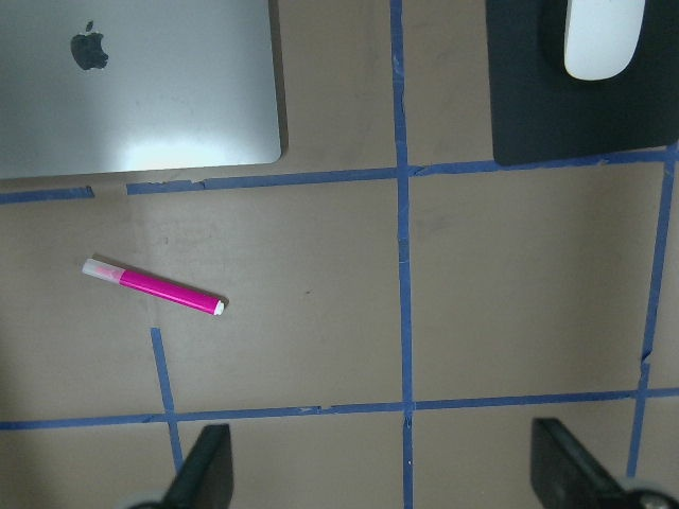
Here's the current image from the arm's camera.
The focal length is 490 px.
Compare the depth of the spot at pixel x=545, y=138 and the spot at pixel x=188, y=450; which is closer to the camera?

Comparing the spot at pixel x=545, y=138 and the spot at pixel x=188, y=450, the smaller distance from the camera belongs to the spot at pixel x=545, y=138.

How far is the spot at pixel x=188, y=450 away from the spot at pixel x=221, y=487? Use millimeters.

Measured in 3D, the distance from the spot at pixel x=188, y=450 to the spot at pixel x=221, y=487 is 436mm.

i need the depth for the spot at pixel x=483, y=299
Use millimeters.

The distance between the lens and the spot at pixel x=483, y=299 is 475mm.

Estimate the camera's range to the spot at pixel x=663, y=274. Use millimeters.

The camera is separated from the spot at pixel x=663, y=274 by 465mm.

